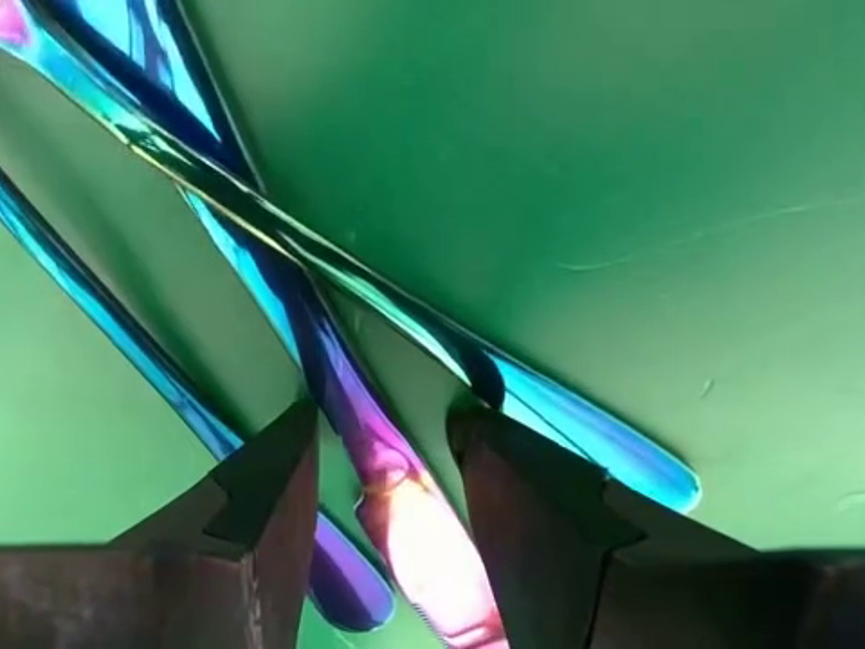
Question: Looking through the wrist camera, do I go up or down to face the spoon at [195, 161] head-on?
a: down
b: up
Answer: b

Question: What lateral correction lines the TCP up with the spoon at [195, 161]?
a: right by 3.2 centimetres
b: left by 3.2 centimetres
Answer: b

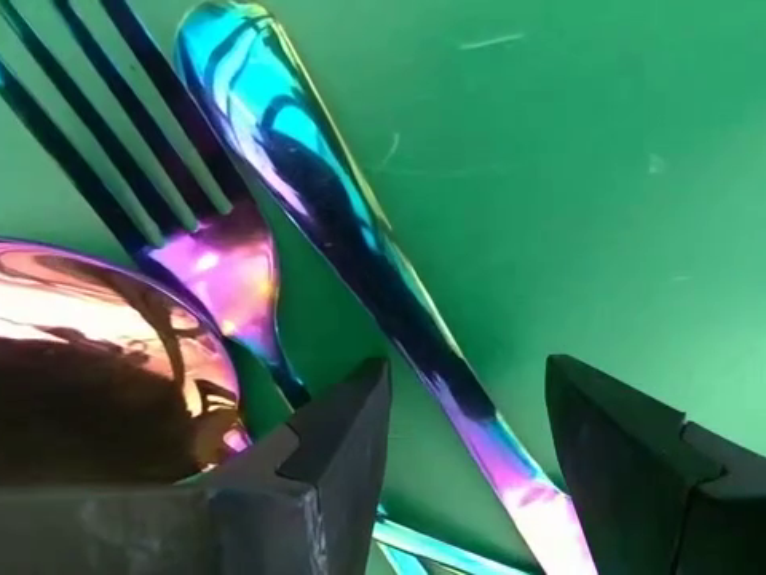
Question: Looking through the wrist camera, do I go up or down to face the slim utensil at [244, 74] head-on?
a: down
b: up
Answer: b

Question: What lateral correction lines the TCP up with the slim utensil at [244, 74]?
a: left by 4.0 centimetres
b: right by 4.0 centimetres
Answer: a

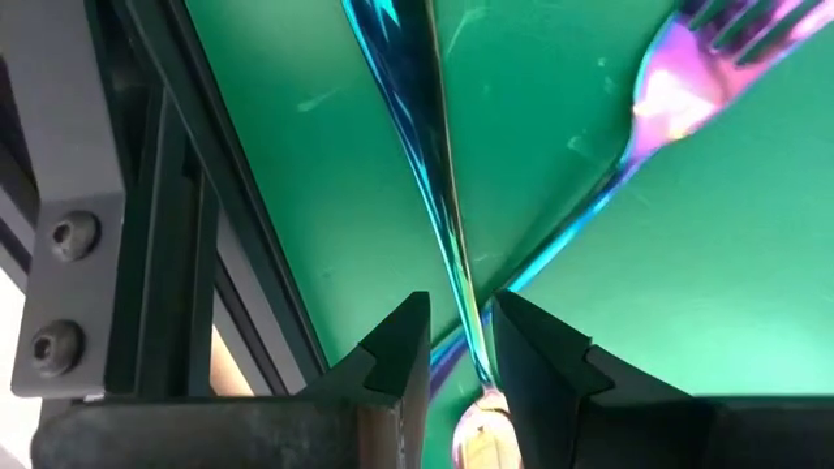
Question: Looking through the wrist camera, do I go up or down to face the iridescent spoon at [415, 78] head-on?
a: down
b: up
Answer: b

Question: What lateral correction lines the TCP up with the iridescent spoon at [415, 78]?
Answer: left by 1.2 centimetres

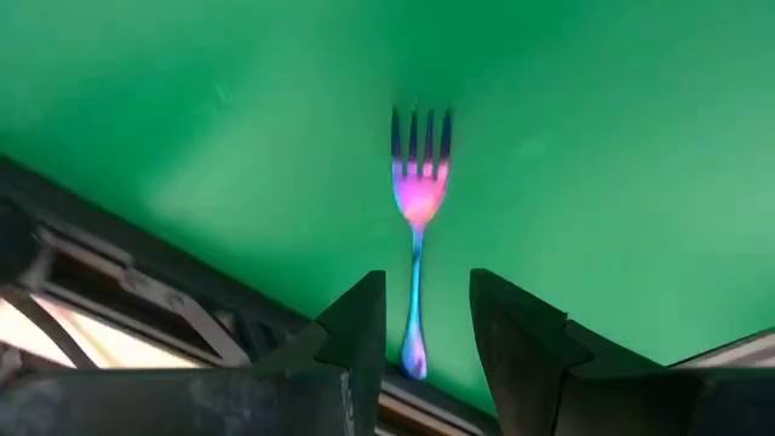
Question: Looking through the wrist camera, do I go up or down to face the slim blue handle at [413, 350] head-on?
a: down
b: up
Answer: a

